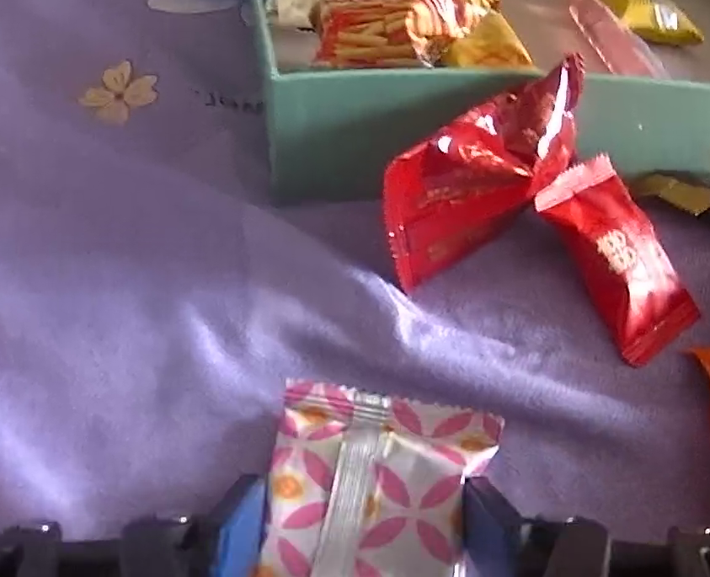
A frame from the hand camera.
[INFO] the spot at pixel (x=653, y=442) distance to camera: 181 mm
[INFO] camera distance the spot at pixel (x=460, y=65) minus the spot at pixel (x=316, y=548): 135 mm
[INFO] the spot at pixel (x=638, y=469) distance from viewpoint: 175 mm
[INFO] depth to the spot at pixel (x=609, y=84): 209 mm
[INFO] depth to the spot at pixel (x=644, y=408): 188 mm
[INFO] the spot at pixel (x=493, y=162) depth from viewpoint: 190 mm
